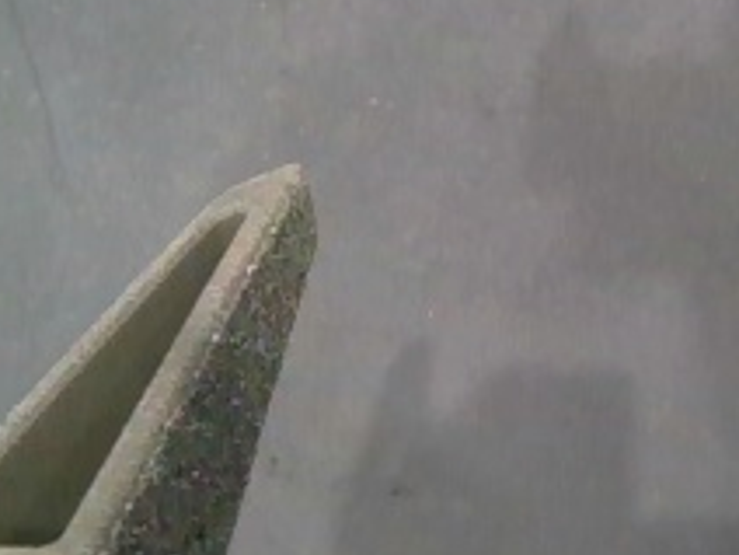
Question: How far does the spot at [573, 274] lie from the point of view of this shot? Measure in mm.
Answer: 302 millimeters.

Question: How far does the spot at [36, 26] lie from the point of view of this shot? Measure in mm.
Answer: 327 millimeters.

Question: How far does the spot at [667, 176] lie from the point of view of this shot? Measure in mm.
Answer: 300 millimeters.

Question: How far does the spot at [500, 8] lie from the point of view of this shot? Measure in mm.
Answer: 309 millimeters.

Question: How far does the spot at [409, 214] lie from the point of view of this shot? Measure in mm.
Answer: 310 millimeters.

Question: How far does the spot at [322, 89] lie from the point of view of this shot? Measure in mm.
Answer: 315 millimeters.

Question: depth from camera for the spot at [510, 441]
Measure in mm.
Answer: 302 millimeters.

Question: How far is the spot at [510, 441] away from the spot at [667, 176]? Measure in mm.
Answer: 83 millimeters.

